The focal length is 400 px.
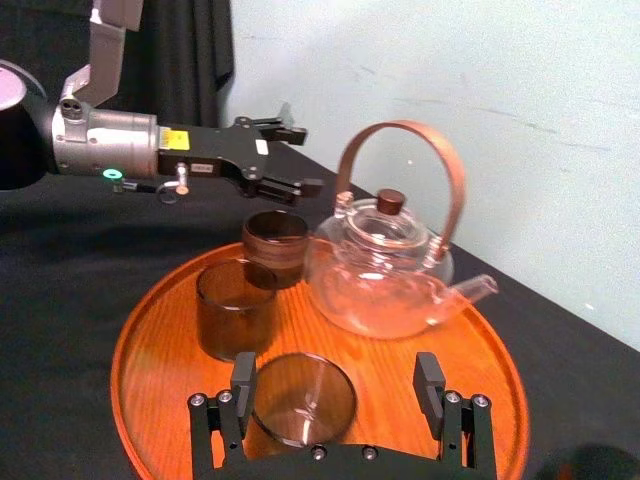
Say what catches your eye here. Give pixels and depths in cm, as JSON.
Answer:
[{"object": "teapot", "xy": [385, 262], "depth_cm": 34.1}]

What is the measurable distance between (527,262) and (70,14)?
3.671 feet

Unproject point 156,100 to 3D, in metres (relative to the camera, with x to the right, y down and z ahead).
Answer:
(-0.421, -0.371, 0.995)

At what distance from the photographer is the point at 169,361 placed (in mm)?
316

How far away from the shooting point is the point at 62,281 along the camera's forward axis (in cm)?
38.8

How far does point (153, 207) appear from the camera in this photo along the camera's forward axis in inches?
21.25

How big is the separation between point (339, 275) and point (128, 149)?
210mm

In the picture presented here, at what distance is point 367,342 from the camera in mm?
363

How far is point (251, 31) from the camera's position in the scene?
872 millimetres

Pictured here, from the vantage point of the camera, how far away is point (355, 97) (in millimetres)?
663

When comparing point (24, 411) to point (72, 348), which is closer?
point (24, 411)

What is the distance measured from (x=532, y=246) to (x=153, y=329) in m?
0.434

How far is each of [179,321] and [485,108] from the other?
1.414ft

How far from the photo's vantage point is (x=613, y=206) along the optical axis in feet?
1.320

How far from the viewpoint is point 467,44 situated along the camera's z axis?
487 mm

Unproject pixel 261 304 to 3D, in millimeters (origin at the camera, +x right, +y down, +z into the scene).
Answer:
(-47, 45, 305)

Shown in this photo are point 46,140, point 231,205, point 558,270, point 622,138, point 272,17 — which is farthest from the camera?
point 272,17

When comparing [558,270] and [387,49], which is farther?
[387,49]
